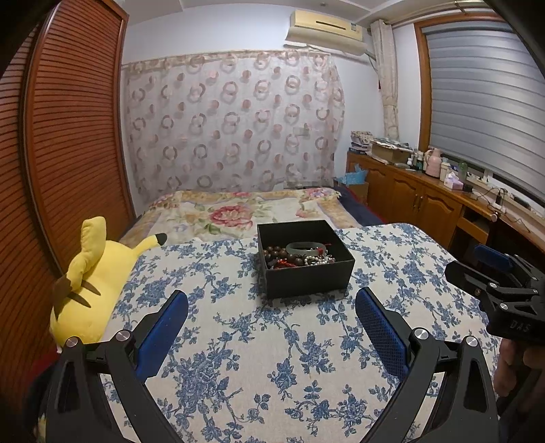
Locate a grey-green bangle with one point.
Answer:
(304, 247)

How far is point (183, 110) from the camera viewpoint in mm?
1668

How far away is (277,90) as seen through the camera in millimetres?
1757

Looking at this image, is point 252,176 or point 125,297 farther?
point 252,176

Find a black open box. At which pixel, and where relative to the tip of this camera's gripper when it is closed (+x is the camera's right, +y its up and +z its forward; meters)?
[308, 278], offset (0.049, -0.028, 0.149)

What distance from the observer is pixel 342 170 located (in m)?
2.32

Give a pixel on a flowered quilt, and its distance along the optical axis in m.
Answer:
(238, 211), 1.239 m

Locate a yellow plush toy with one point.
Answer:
(91, 283)

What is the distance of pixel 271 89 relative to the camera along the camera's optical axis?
5.708 feet

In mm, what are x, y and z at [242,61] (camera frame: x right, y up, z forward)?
(-293, 1681, 1541)

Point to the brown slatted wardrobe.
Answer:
(68, 153)

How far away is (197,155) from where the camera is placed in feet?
6.28

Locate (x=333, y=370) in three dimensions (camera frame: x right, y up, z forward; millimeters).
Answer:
(68, -156, 192)

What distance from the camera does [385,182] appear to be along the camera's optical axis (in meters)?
1.66

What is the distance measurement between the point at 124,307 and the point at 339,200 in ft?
4.52

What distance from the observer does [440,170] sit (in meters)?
1.25

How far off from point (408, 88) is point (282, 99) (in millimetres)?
1368

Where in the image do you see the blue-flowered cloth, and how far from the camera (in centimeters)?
(238, 340), 23.1 centimeters

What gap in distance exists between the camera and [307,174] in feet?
7.32

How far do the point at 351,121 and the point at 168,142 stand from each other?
6.563 feet

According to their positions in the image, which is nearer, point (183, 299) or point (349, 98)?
point (183, 299)

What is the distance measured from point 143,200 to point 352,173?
86.92 inches

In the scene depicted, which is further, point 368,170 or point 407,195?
point 368,170
